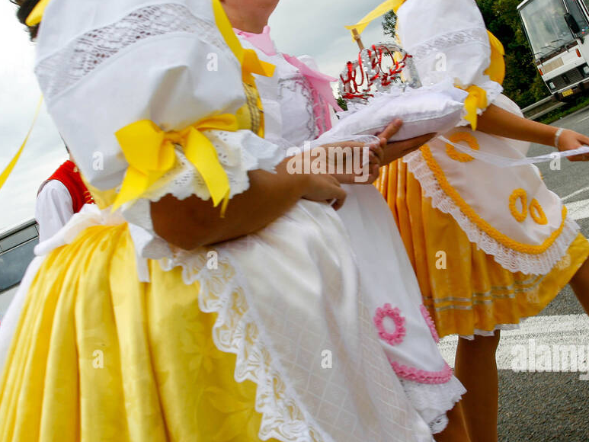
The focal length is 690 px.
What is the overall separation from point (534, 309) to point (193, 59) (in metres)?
1.61

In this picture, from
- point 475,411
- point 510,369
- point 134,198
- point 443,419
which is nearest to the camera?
point 134,198

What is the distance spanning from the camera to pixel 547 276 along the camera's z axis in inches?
91.5

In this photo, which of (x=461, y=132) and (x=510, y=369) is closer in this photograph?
(x=461, y=132)

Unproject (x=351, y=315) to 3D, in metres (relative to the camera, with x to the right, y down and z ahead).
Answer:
(0.11, 0.18, 1.33)

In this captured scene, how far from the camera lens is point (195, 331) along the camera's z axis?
1239 mm

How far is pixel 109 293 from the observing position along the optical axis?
1331 mm

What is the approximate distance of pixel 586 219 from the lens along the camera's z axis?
537cm

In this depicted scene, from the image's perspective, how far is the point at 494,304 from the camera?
2.31 metres

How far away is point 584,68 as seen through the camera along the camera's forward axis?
14.4 metres

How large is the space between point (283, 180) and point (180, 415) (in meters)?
0.47

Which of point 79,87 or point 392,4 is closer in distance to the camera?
point 79,87

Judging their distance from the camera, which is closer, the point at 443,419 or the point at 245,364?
the point at 245,364

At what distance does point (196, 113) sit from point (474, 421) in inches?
64.0

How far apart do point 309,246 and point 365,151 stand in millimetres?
370

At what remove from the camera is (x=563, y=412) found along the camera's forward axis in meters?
2.78

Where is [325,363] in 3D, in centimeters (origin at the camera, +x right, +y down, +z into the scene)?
(6, 26, 128)

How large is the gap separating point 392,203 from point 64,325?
4.57 feet

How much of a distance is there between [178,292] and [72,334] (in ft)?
0.75

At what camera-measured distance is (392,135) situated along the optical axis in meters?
1.66

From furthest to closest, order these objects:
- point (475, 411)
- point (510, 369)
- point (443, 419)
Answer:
point (510, 369) > point (475, 411) > point (443, 419)

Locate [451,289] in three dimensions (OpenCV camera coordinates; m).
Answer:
(0.53, 0.23, 2.28)

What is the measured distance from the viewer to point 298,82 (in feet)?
6.28
